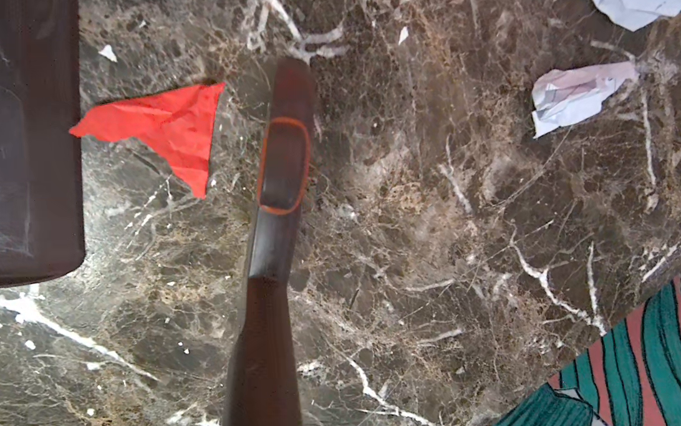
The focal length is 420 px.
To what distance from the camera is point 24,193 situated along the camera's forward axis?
0.21 metres

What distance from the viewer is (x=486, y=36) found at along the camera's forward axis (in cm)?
28.9

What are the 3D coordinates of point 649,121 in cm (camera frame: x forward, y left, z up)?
(37.0, -22.2, 5.9)

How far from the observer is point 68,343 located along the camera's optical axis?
0.24 metres

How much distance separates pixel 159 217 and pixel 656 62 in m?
0.35

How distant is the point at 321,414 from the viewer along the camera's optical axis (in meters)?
0.35

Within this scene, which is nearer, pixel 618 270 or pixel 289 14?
pixel 289 14

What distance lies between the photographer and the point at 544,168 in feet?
1.14

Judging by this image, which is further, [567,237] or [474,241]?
[567,237]

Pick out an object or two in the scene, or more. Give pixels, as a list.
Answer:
- brush (280, 171)

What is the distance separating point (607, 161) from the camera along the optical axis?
14.50 inches

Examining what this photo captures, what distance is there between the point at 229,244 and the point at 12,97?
13.9 cm

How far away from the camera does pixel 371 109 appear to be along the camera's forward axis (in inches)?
10.83

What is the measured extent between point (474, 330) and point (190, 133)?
0.29 metres

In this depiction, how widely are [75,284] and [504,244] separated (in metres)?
0.32

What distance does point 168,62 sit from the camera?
218 mm

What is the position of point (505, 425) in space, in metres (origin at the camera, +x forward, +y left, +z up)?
(0.515, -0.191, -0.236)

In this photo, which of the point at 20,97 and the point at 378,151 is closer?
the point at 20,97
